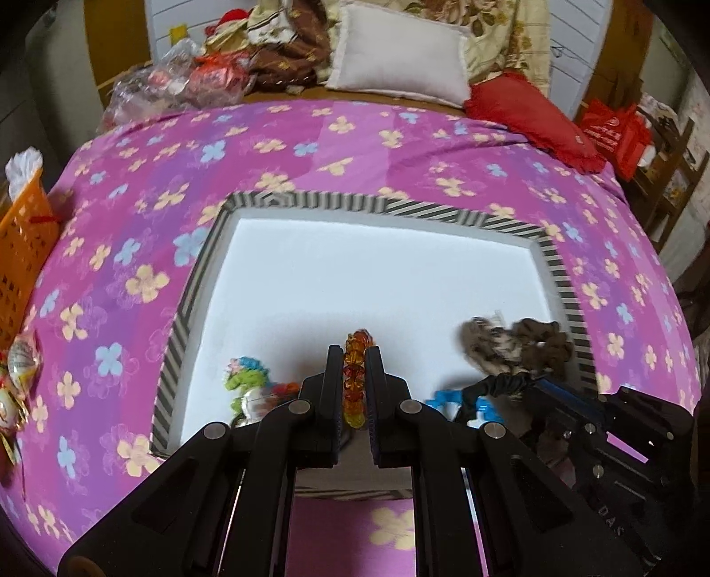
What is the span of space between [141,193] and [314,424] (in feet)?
1.284

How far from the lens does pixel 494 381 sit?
0.136m

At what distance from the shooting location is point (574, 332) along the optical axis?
7.43 inches

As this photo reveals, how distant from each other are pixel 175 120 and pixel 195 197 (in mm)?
350

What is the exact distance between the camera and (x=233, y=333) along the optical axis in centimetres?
19.4

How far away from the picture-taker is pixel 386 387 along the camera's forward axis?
8.9 centimetres

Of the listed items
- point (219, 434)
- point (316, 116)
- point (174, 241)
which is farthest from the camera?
point (316, 116)

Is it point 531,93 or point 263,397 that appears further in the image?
point 531,93

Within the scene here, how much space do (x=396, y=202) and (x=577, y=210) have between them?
0.380m

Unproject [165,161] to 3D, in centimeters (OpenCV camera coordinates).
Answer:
(-29.3, -20.3, 32.3)

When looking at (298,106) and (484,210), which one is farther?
(298,106)

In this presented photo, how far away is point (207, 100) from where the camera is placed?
48.2 centimetres

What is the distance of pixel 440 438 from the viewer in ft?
0.211

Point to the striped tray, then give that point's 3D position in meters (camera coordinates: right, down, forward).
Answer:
(382, 207), at (0.028, -0.076, 0.239)

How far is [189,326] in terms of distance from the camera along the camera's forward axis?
0.174 meters

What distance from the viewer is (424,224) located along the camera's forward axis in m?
0.253

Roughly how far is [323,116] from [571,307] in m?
0.452

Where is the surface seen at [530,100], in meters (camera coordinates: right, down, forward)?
(0.483, -0.513, 0.482)
